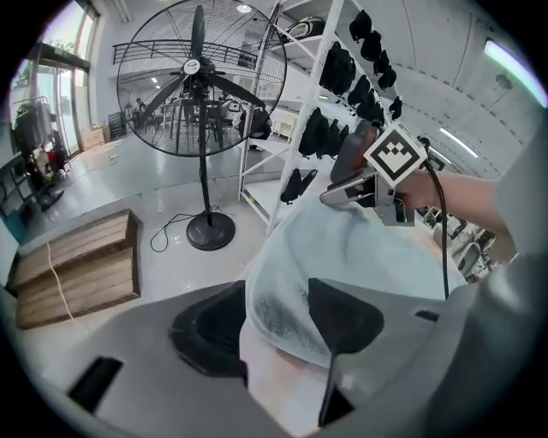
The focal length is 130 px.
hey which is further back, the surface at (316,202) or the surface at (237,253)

The surface at (237,253).

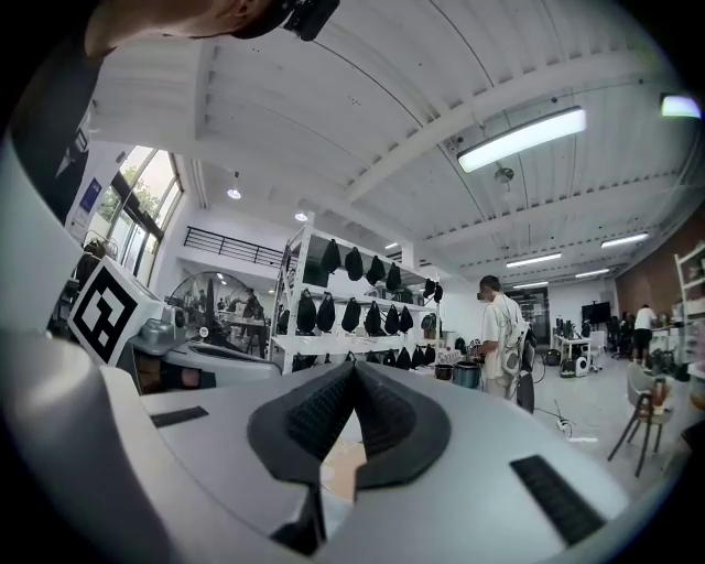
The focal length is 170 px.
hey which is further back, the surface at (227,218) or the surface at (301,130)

The surface at (227,218).

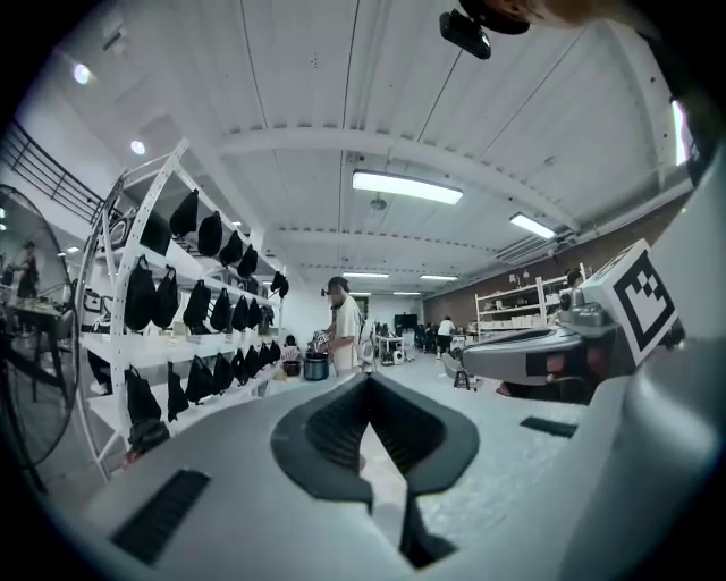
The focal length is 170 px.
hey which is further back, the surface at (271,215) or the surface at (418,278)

The surface at (418,278).

